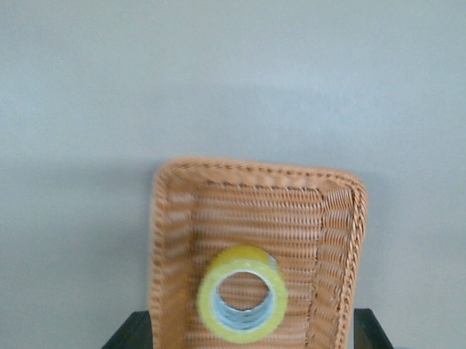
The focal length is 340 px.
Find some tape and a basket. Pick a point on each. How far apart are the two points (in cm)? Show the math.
Tape: pixel (233, 324), depth ≈ 43.2 cm
Basket: pixel (300, 213), depth ≈ 44.4 cm
Gap in the image plane ≈ 16.3 cm
Depth gap = 44.4 - 43.2 = 1.2 cm
Distance = √(gap in the image plane² + depth gap²) = √(16.3² + 1.2²) = 16.3 cm
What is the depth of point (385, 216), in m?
0.458
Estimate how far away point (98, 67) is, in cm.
40.8
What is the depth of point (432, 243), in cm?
46.8
